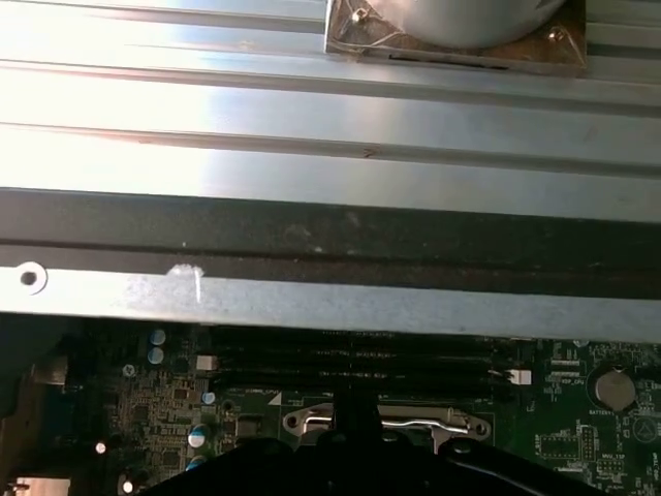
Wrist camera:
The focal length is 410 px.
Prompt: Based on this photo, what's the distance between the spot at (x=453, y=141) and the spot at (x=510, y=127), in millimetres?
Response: 36 millimetres.

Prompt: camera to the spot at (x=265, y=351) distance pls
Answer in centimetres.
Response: 20.3 centimetres.

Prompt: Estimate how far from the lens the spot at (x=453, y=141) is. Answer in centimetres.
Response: 24.7 centimetres.

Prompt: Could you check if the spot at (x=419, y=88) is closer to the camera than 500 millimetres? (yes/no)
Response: Yes.

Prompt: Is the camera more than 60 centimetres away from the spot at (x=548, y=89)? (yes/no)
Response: No.

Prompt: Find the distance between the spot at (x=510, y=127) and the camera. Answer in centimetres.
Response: 24.8 centimetres.

